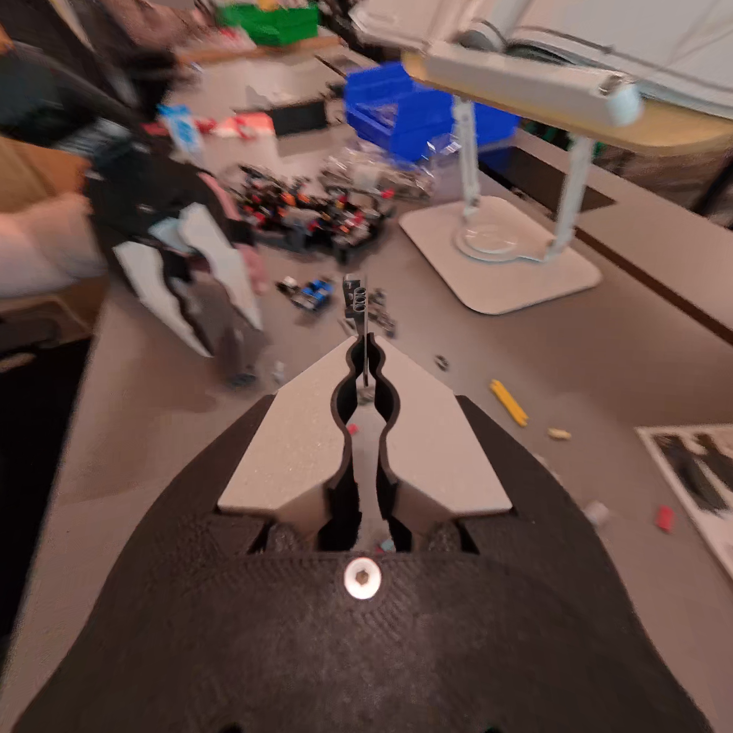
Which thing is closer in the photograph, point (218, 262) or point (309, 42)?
point (218, 262)

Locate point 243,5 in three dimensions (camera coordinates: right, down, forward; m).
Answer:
(-0.708, -2.085, 1.775)

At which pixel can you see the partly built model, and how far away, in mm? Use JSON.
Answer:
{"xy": [313, 221], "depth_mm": 392}

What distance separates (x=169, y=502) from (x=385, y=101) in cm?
82.1

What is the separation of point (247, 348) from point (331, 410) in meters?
0.250

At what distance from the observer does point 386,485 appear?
0.240ft

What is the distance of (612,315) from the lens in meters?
0.313

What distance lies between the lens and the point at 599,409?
252 millimetres

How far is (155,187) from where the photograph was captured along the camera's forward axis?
22.7cm

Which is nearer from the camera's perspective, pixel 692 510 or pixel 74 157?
pixel 692 510

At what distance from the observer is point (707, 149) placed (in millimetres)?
182

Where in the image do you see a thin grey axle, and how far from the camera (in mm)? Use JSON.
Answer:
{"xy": [364, 359], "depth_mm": 131}

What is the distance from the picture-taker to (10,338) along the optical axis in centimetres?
54.0

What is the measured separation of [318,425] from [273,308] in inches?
11.42

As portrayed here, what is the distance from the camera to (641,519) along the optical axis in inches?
8.02

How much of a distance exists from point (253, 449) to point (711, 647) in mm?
266

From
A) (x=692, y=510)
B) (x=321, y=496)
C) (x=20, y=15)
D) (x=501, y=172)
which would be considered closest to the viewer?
(x=321, y=496)

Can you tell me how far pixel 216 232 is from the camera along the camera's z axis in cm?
23.6

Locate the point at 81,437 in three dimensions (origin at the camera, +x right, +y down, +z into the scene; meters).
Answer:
(-0.240, 0.059, 0.258)
